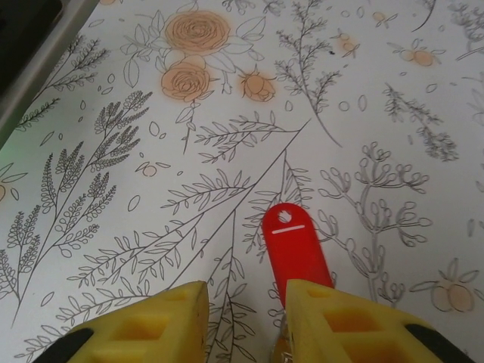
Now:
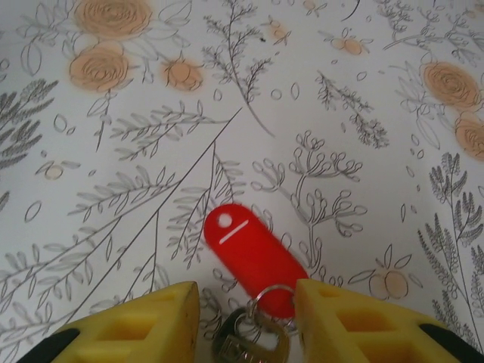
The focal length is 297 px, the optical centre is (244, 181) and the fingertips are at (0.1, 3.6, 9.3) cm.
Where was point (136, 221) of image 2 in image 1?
[216, 217]
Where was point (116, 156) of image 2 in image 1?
[200, 159]
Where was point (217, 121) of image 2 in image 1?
[288, 130]
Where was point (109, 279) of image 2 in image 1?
[194, 265]
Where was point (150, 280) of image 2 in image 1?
[227, 270]
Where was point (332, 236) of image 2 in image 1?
[395, 245]
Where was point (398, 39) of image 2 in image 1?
[473, 49]
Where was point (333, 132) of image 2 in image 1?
[399, 144]
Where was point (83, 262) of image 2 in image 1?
[173, 249]
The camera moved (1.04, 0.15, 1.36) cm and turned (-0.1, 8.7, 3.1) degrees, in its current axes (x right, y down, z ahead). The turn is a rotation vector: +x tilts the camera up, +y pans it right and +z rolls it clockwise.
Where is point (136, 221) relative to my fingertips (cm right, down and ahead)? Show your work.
In image 1: (216, 217)
Lens distortion: small
Corrected for the turn = (216, 217) rotated by (0.1, -8.7, -3.1) degrees = (172, 220)
Shift in x = 172 − 136 = 36 px
Pixels from centre = 172 − 244 = -72 px
Depth = (focal length × move right − pixels from centre × move ahead) ÷ shift = (297 × 1.04 − (-72) × 1.36) ÷ 36 = (308.88 − (-97.92)) ÷ 36 = 406.8 ÷ 36 = 11.3 cm
Right of the camera = (x − centre x) × depth ÷ focal length = (136 − 244) × 11.3 ÷ 297 = -4.1 cm
Down from the camera = (y − centre y) × depth ÷ focal length = (221 − 181) × 11.3 ÷ 297 = 1.5 cm
Offset = (right, down, depth) − fingertips = (-4.1, 1.5, 11.3) − (0.1, 3.6, 9.3) = (-4.2, -2.1, 2.0) cm
If I closed now, would that point be between the fingertips? no
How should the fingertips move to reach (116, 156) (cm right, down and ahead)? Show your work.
In image 1: (200, 159)
Lens distortion: small
Corrected for the turn = (200, 159) rotated by (0.1, -8.7, -3.1) degrees = (151, 161)
Shift in x = 151 − 116 = 35 px
Pixels from centre = 151 − 244 = -93 px
Depth = (focal length × move right − pixels from centre × move ahead) ÷ shift = (297 × 1.04 − (-93) × 1.36) ÷ 35 = (308.88 − (-126.48)) ÷ 35 = 435.36 ÷ 35 = 12.4 cm
Right of the camera = (x − centre x) × depth ÷ focal length = (116 − 244) × 12.4 ÷ 297 = -5.3 cm
Down from the camera = (y − centre y) × depth ÷ focal length = (156 − 181) × 12.4 ÷ 297 = -1.0 cm
Offset = (right, down, depth) − fingertips = (-5.3, -1.0, 12.4) − (0.1, 3.6, 9.3) = (-5.4, -4.6, 3.1) cm
If I closed now, would that point be between the fingertips? no
